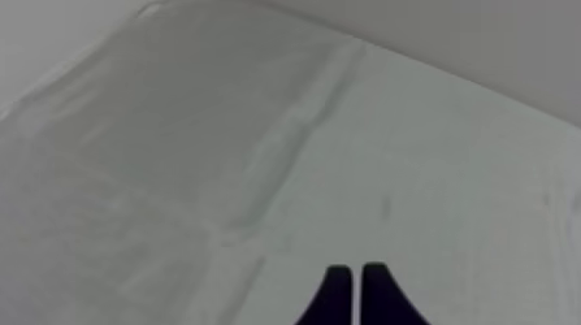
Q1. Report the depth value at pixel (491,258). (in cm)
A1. 37.2 cm

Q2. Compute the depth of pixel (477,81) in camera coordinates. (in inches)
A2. 23.1 in

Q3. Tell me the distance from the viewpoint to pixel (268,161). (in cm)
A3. 42.0 cm

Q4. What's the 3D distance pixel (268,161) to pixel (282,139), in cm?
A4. 3.2 cm

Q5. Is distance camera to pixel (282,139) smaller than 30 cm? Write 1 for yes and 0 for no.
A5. 0

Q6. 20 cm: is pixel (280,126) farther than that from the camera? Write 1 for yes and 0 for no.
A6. 1

